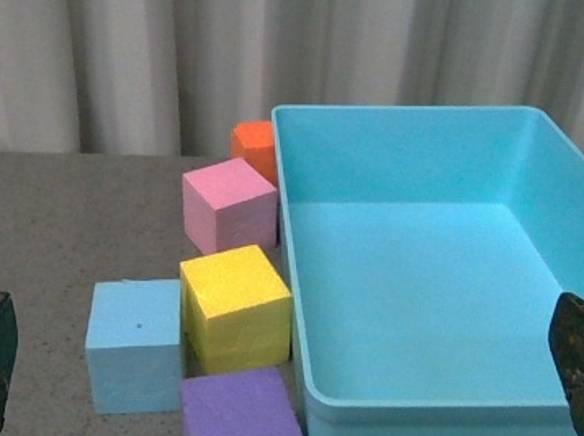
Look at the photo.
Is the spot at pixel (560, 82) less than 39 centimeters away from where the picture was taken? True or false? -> False.
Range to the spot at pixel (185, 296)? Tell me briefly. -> Roughly 45.8 centimeters from the viewpoint.
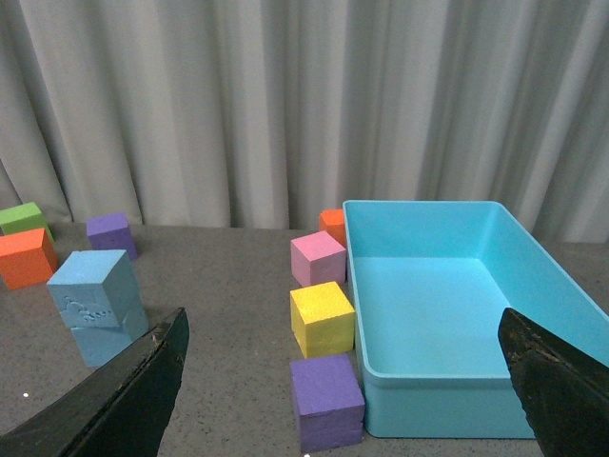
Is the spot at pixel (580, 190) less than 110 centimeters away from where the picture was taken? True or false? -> True.
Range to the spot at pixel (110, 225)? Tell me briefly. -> Roughly 59.5 centimeters from the viewpoint.
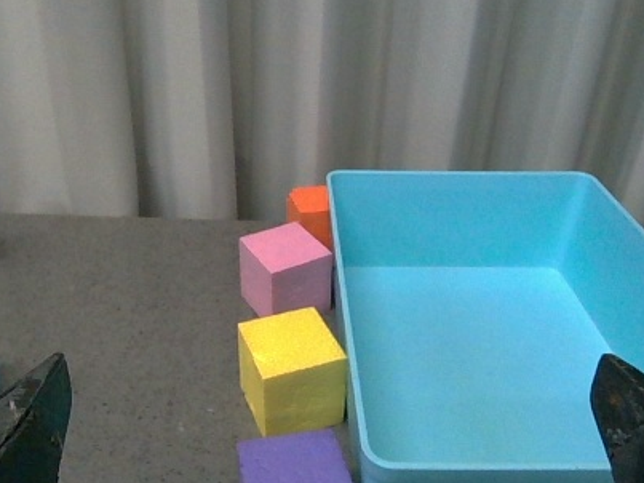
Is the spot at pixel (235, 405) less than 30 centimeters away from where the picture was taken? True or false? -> False.
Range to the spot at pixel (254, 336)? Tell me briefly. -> Roughly 43.9 centimeters from the viewpoint.
